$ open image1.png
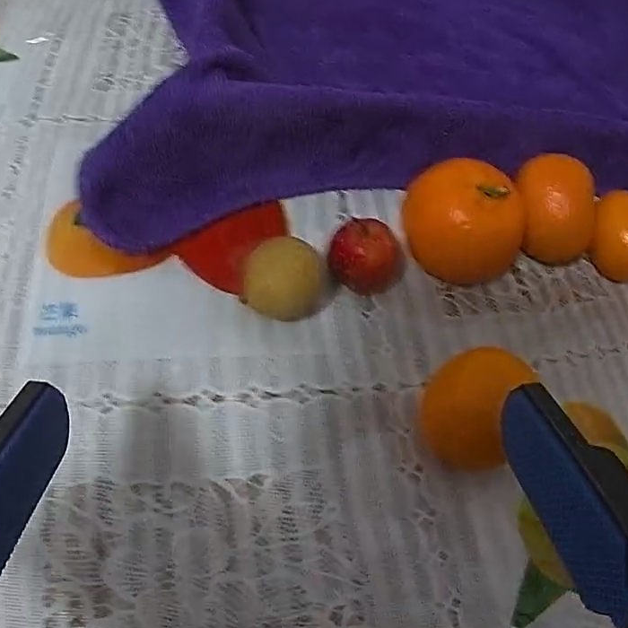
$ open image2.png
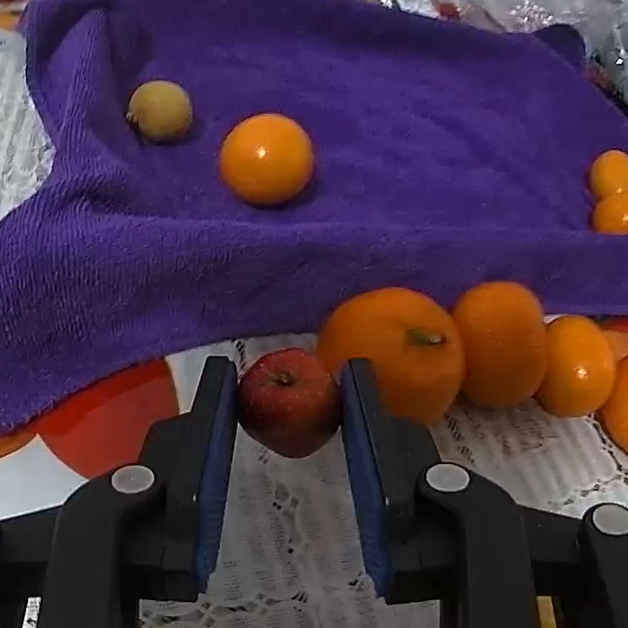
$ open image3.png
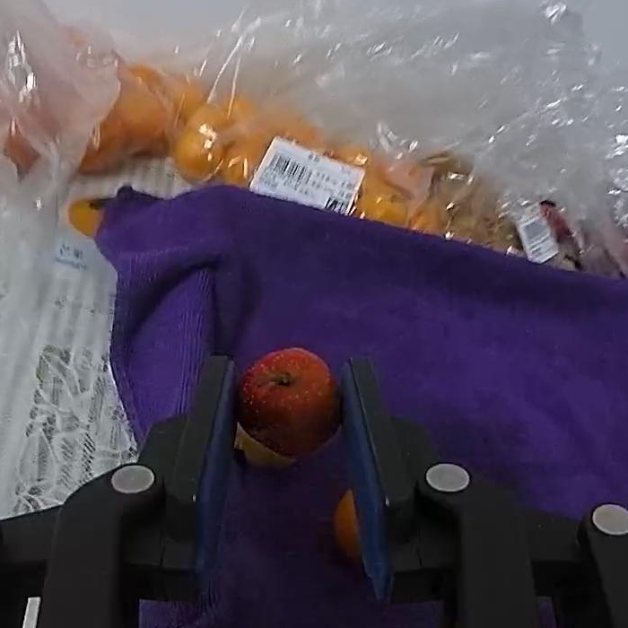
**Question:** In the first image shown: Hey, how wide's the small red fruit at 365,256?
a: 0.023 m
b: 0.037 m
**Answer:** a: 0.023 m

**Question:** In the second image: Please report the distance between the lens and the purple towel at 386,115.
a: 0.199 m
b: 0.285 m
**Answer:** b: 0.285 m

